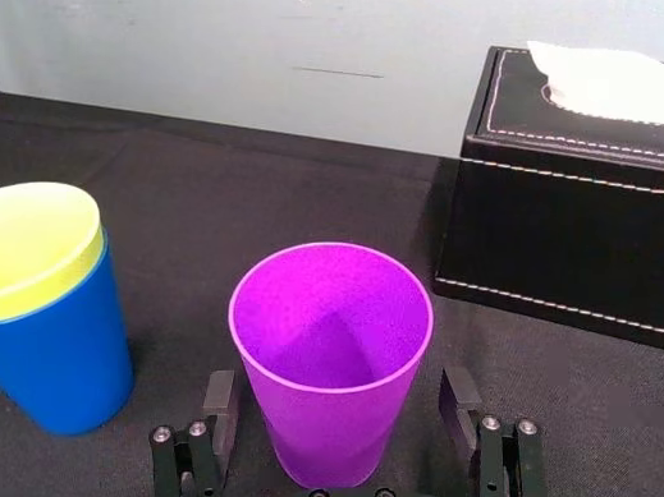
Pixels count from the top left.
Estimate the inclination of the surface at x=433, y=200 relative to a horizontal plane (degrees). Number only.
0
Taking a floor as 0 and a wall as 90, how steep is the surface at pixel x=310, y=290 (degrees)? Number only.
85
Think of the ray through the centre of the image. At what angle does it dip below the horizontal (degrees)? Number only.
40
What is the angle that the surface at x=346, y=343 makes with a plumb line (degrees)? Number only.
7
